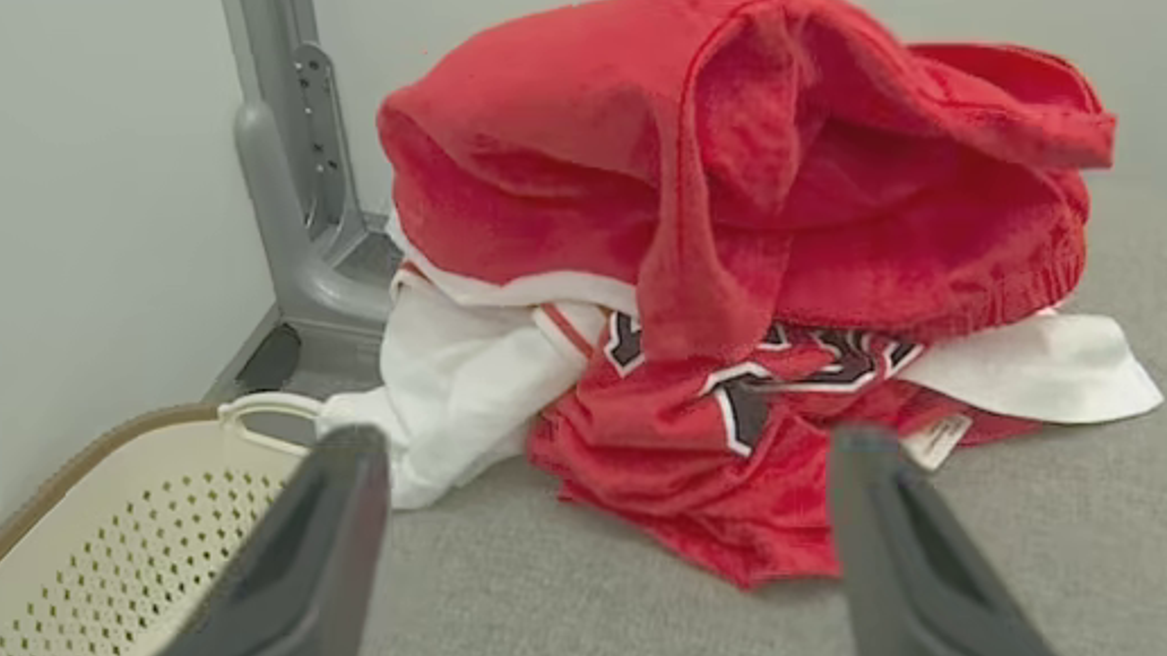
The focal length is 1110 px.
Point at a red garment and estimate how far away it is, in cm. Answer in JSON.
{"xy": [688, 136], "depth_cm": 25.9}
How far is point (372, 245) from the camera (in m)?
1.058
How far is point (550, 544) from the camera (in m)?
0.346
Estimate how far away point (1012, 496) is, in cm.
34.2
